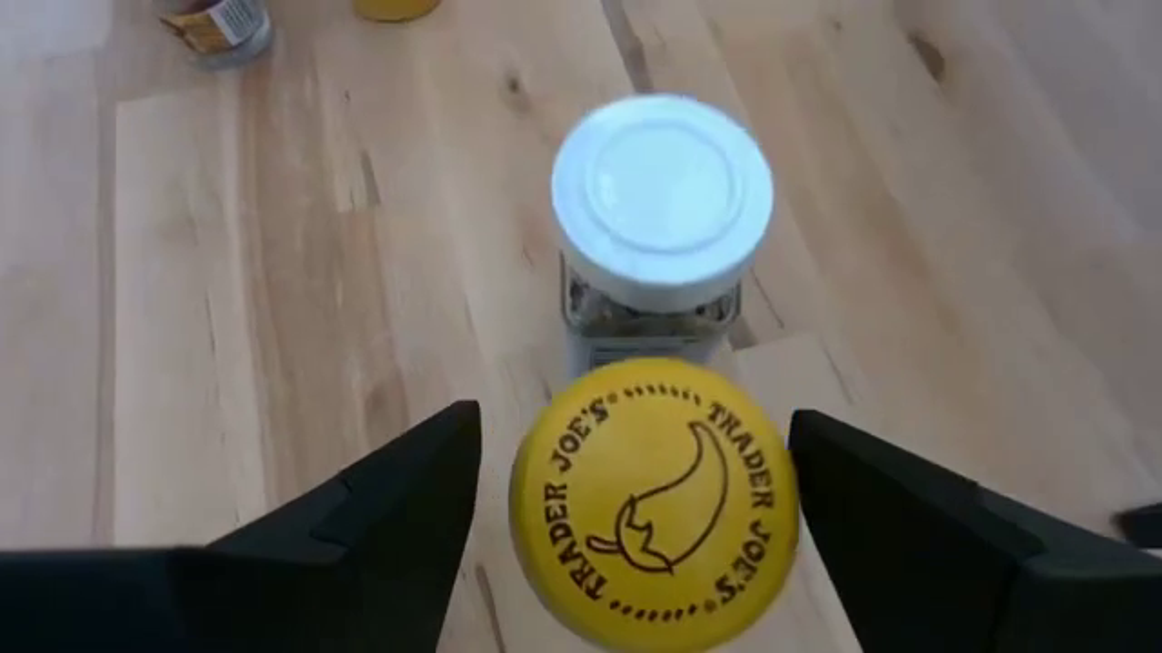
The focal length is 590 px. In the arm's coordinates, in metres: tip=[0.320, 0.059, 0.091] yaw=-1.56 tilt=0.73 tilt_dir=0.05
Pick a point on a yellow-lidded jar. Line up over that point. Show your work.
Yellow-lidded jar: at (656, 499)
Going straight down, the gripper lands at: (640, 431)
Error right in the picture ≈ 0.002 m
Error up in the picture ≈ -0.013 m
Picture right, in the arm's axes = (cos(yaw), sin(yaw)) = (cos(-1.56), sin(-1.56)) = (0.011, -1.000)
Picture up, in the arm's axes = (-sin(yaw), cos(yaw)) = (1.000, 0.011)
Move = error right × picture right + error up × picture up = 0.002 × (0.011, -1.000) + (-0.013) × (1.000, 0.011) = (-0.013, -0.002) m
New position = tip + move = (0.320, 0.059) + (-0.013, -0.002) = (0.307, 0.057) m
Distance to move = √((-0.013)² + (-0.002)²) = 0.013 m
Lined up before moving (within 0.02 m)? 0.013 < 0.02, so yes
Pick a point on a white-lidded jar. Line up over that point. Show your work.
White-lidded jar: at (661, 196)
Going straight down, the gripper lands at: (640, 431)
Error right in the picture ≈ 0.005 m
Error up in the picture ≈ 0.045 m
Picture right, in the arm's axes = (cos(yaw), sin(yaw)) = (cos(-1.56), sin(-1.56)) = (0.011, -1.000)
Picture up, in the arm's axes = (-sin(yaw), cos(yaw)) = (1.000, 0.011)
Move = error right × picture right + error up × picture up = 0.005 × (0.011, -1.000) + 0.045 × (1.000, 0.011) = (0.045, -0.005) m
New position = tip + move = (0.320, 0.059) + (0.045, -0.005) = (0.365, 0.054) m
Distance to move = √(0.045² + (-0.005)²) = 0.045 m
Lined up before moving (within 0.02 m)? 0.045 ≥ 0.02, so no
